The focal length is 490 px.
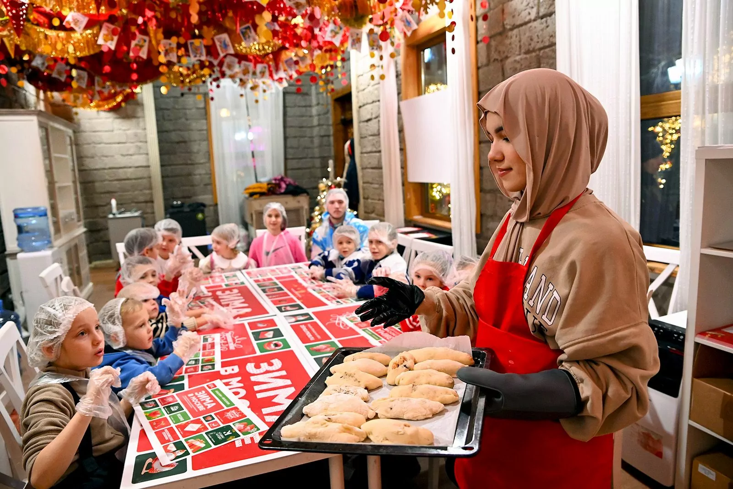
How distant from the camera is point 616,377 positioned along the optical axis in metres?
0.97

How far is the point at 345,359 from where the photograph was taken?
1.44 m

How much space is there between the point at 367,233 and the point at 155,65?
259 cm

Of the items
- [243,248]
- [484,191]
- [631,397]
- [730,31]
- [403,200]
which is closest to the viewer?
[631,397]

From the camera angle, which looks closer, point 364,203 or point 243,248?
point 243,248

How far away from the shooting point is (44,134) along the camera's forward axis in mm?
5441

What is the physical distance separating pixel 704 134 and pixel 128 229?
24.4 feet

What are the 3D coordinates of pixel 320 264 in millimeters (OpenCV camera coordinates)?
(-347, 147, 3676)

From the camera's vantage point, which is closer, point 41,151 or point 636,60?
point 636,60

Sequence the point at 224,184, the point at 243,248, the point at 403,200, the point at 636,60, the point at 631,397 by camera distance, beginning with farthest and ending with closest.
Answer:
the point at 224,184
the point at 403,200
the point at 243,248
the point at 636,60
the point at 631,397

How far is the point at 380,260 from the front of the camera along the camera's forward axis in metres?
3.40

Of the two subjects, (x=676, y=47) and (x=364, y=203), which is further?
(x=364, y=203)

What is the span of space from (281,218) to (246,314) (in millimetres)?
1863

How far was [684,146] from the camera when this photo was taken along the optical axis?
2.25 m

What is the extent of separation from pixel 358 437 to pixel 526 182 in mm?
687

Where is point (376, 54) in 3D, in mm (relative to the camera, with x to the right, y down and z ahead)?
(112, -2164, 5625)

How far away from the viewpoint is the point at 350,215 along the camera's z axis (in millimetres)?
4664

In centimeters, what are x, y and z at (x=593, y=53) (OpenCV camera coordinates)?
(123, -103, 267)

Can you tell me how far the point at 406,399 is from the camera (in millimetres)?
1211

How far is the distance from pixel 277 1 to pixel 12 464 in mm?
3047

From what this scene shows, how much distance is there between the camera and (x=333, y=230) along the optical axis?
4469 millimetres

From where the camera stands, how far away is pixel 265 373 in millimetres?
1853

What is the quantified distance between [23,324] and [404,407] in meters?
5.01
